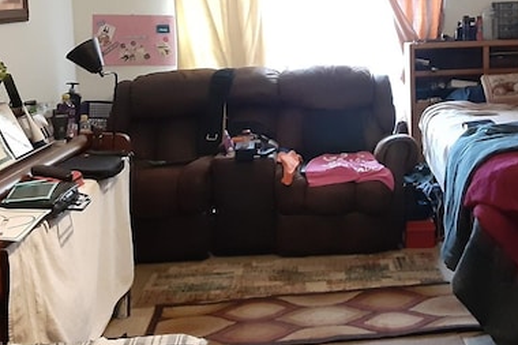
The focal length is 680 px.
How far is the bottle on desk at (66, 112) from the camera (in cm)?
319.1
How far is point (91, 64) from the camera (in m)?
3.672
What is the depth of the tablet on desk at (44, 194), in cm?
217.0
